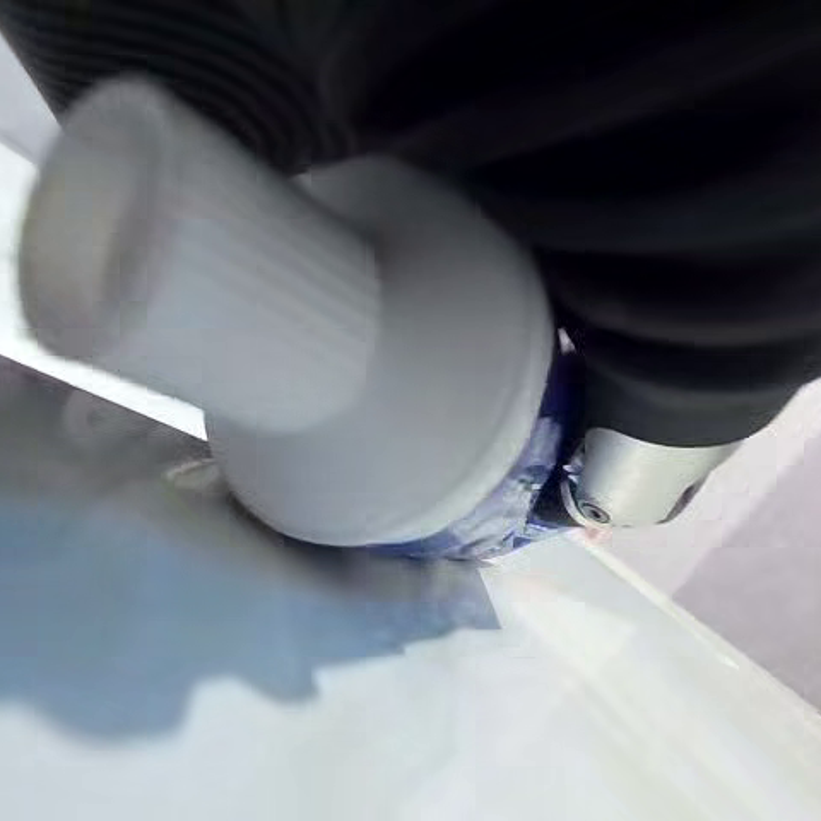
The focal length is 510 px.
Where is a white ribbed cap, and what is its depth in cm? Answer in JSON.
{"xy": [182, 269], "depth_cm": 4.9}
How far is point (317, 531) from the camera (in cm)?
7.6
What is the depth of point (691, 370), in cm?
7.3
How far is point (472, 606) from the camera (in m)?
0.117
